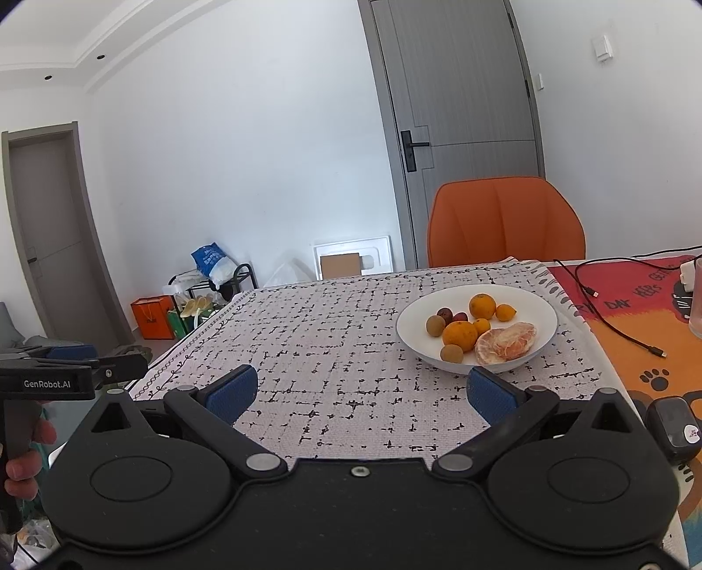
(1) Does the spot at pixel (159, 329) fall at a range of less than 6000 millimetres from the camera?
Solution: yes
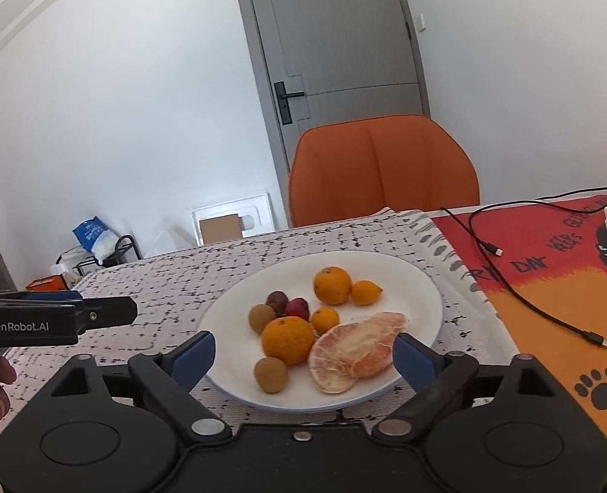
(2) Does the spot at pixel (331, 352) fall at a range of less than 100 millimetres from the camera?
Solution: no
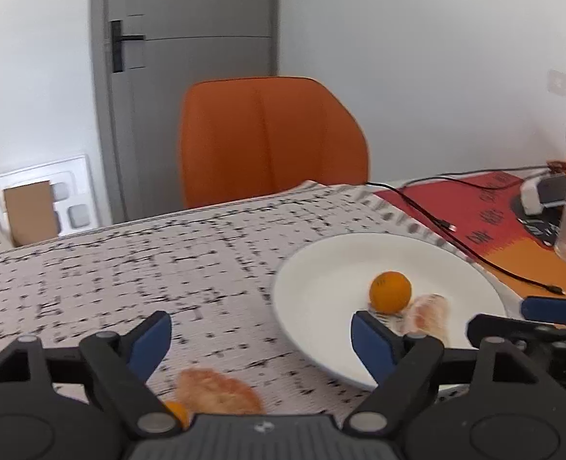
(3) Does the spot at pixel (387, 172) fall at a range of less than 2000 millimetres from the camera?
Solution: yes
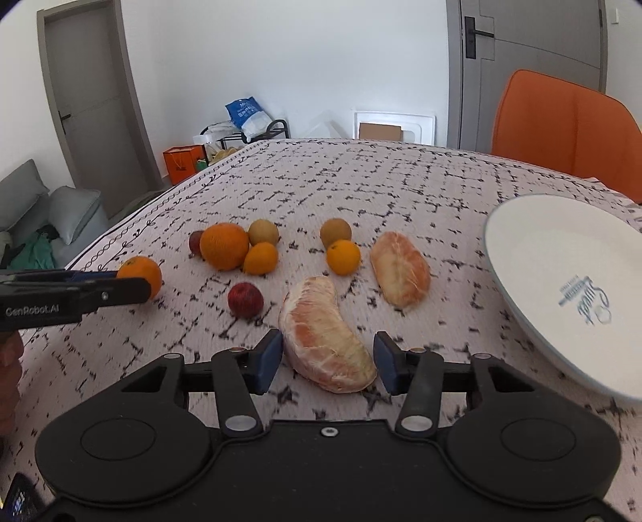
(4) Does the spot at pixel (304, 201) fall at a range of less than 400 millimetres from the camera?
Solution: yes
